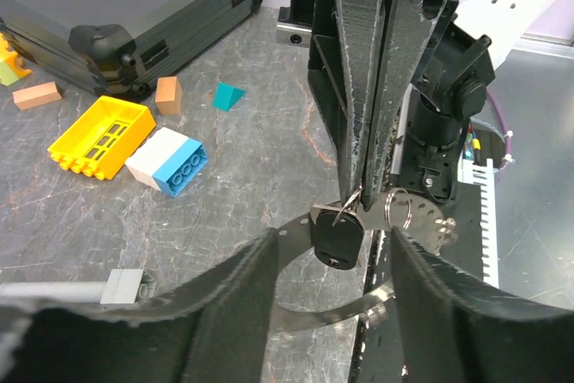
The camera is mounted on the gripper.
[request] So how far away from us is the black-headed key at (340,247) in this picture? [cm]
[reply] 15.5 centimetres
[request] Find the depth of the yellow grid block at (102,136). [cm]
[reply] 43.7 centimetres
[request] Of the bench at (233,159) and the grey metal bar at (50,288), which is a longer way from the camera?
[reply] the bench
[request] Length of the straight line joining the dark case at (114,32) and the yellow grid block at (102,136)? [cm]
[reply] 12.7 centimetres
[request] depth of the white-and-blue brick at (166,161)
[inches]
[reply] 15.1 inches
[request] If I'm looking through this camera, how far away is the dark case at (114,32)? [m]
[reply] 0.403 metres
